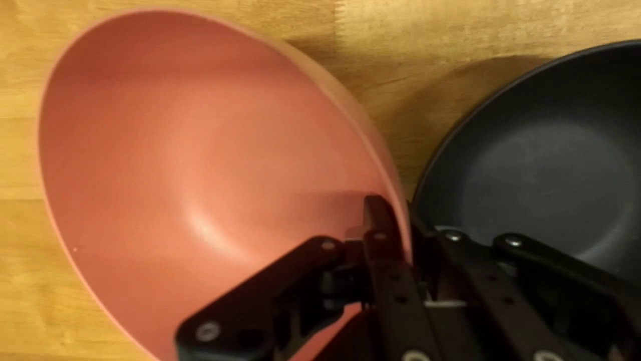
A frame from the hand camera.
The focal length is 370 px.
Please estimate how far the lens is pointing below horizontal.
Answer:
69 deg
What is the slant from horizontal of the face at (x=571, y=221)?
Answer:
4 deg
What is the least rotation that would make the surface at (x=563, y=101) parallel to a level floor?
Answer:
49 deg
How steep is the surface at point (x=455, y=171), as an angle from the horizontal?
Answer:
40 deg
